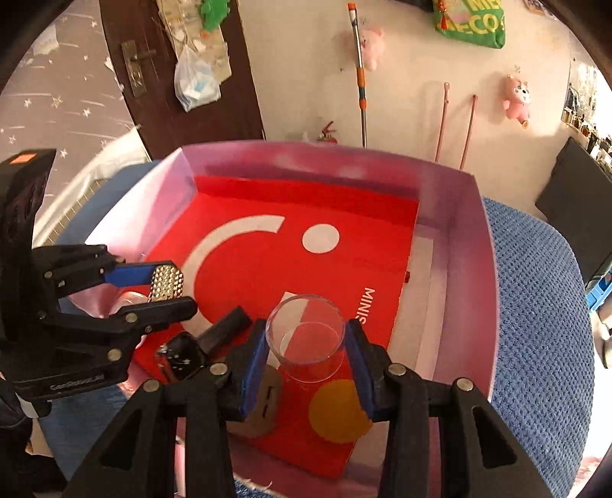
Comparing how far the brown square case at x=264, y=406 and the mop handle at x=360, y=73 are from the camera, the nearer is the brown square case.
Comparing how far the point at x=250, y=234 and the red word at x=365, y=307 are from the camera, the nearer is the red word at x=365, y=307.
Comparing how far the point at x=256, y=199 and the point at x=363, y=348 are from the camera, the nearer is the point at x=363, y=348.
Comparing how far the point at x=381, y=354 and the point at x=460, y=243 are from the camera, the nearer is the point at x=381, y=354.
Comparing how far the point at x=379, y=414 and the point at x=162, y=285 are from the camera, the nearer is the point at x=379, y=414.
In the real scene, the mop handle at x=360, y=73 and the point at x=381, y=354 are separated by 1.13 m, point to point.
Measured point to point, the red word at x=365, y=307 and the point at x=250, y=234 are 0.13 m apart.
